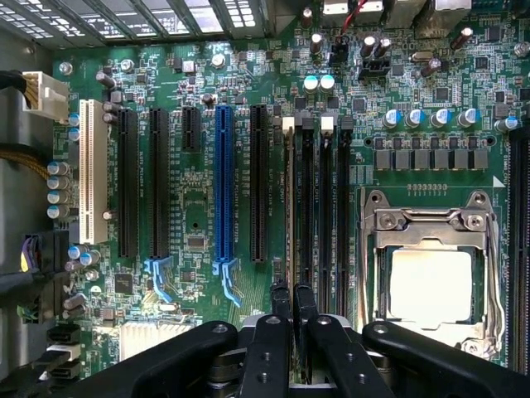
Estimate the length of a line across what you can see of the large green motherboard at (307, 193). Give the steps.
Physical size ≈ 23.5 cm
Opposite edges: (108, 199), (506, 188)
Apparent size = √((506 − 108)² + (199 − 188)²) = 398 px
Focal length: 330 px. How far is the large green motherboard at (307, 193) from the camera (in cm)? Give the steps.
Distance = focal length × physical size / apparent size = 330 × 23.5 / 398 = 19.5 cm
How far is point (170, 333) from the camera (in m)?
0.198
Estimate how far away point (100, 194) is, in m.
0.199
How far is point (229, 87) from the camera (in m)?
0.197
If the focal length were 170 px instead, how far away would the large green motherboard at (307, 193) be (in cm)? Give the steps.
Distance = focal length × physical size / apparent size = 170 × 23.5 / 398 = 10.0 cm
